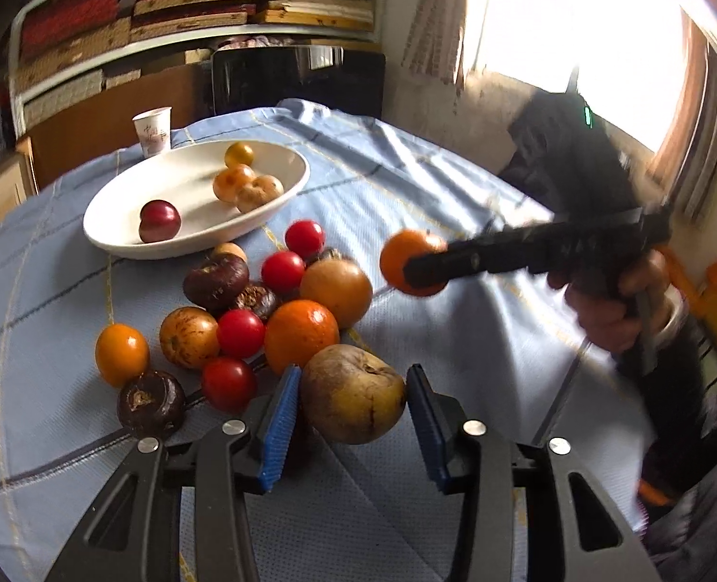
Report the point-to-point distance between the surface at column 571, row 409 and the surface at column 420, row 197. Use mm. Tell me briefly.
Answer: Straight line: 278 mm.
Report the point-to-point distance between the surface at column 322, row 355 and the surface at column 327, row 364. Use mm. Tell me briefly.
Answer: Straight line: 7 mm.
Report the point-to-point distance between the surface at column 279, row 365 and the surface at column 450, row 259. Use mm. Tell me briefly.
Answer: Straight line: 104 mm.
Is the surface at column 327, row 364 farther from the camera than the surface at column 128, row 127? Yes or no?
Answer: No
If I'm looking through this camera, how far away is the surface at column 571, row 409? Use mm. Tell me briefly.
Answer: Close to 156 mm.
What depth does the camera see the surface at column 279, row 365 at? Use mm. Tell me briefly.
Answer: 143 mm.
